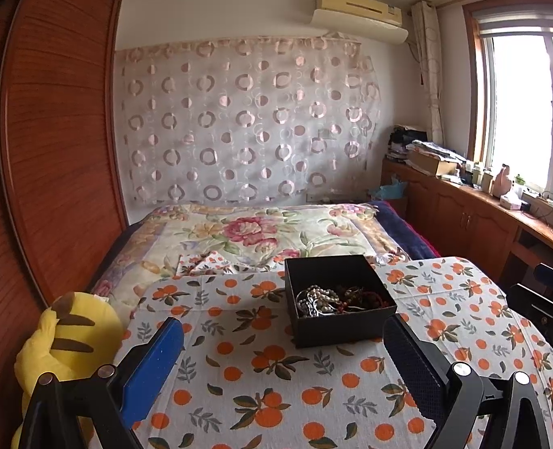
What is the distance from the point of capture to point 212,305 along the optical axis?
0.356 meters

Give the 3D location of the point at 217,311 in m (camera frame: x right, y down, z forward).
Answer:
(-0.088, 0.127, 0.344)

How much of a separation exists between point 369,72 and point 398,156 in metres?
0.835

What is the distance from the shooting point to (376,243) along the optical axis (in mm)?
1097

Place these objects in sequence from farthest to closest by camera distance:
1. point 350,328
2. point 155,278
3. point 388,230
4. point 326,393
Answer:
point 388,230, point 155,278, point 350,328, point 326,393

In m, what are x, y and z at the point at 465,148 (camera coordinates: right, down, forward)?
(1.541, -0.672, 1.554)

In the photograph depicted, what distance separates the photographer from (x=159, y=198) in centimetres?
207.2

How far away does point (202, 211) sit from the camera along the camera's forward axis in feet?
4.658

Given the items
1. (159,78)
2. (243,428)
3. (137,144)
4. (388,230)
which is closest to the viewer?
(243,428)

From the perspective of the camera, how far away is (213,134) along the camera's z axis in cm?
194.3

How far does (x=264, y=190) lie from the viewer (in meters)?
2.196

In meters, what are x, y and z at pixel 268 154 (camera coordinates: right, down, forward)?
(-0.071, -0.601, 2.080)

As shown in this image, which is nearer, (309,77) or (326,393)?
(326,393)

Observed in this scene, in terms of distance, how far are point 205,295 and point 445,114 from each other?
236.1 centimetres

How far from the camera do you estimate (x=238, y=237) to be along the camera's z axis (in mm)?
1164

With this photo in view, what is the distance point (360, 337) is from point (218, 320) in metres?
0.196

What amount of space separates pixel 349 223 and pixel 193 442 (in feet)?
4.067

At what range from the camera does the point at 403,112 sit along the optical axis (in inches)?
79.87

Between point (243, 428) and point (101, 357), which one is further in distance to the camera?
point (101, 357)

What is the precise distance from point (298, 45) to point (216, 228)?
5.563ft

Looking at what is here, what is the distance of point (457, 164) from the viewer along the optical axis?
150.4cm

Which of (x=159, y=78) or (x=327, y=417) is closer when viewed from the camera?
(x=327, y=417)

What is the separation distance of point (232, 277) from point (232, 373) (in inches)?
7.65
